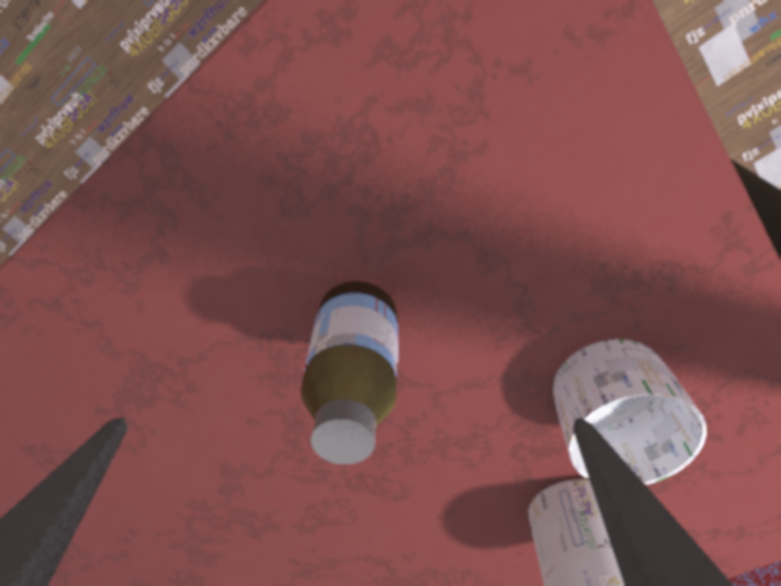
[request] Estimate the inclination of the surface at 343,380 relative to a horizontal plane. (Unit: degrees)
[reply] 60 degrees.
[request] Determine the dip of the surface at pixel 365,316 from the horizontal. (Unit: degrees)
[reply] 90 degrees.
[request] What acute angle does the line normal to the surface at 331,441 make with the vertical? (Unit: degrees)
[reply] 0 degrees.
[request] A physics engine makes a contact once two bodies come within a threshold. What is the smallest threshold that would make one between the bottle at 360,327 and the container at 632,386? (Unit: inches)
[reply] 4 inches.
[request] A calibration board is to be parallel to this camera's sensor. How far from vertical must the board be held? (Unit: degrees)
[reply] 58 degrees.
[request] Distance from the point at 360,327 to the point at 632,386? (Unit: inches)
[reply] 6 inches.
